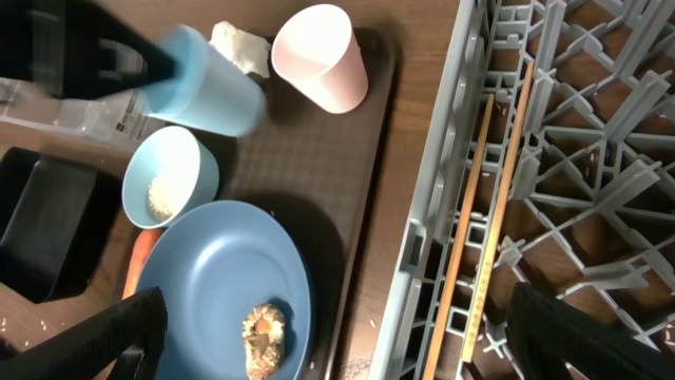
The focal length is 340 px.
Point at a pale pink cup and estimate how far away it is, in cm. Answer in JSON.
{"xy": [317, 61], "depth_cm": 33.6}
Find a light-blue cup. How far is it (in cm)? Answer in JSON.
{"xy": [209, 99], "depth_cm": 27.3}
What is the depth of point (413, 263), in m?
0.210
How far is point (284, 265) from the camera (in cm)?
32.9
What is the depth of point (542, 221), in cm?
24.8
